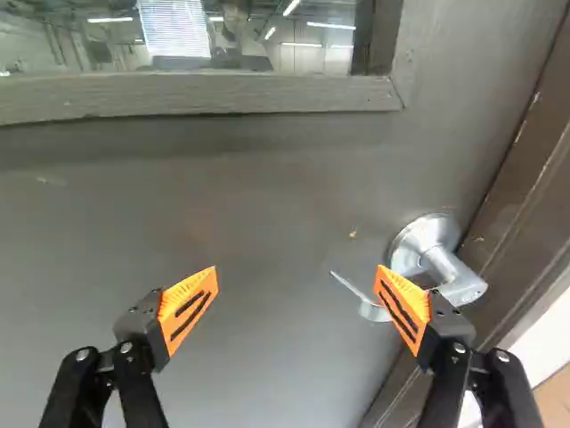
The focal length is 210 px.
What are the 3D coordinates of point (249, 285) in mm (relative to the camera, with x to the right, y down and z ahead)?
(-43, 64, 214)

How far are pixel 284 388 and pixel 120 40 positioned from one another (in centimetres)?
45.0

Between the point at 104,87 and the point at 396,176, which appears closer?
the point at 104,87

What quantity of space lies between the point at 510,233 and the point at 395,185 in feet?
0.44

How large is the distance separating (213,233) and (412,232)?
19.6 cm

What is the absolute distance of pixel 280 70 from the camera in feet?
0.44

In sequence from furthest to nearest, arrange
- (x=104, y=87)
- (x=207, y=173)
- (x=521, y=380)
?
(x=207, y=173), (x=104, y=87), (x=521, y=380)

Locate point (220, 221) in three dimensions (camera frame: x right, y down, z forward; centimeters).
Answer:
(-5.8, 0.0, 17.2)

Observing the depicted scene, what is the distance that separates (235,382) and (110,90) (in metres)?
0.36

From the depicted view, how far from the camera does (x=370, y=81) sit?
136 mm

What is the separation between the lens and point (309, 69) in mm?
138

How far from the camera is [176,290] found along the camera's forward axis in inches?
5.59

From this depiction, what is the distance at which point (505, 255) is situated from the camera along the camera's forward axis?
217 mm

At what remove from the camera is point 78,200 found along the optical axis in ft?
0.47

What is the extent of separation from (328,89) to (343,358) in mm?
376

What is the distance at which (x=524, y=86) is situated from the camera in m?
0.17

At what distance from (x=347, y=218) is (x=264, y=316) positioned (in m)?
0.15

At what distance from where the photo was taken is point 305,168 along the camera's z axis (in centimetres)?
16.4

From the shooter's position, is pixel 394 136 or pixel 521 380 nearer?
pixel 521 380

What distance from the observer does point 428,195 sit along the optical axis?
0.680 ft

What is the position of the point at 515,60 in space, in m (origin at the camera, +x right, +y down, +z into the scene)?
(0.173, -0.126, 0.157)

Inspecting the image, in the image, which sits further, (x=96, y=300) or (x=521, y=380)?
(x=96, y=300)

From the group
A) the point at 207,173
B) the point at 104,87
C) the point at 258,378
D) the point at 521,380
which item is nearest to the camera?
the point at 521,380
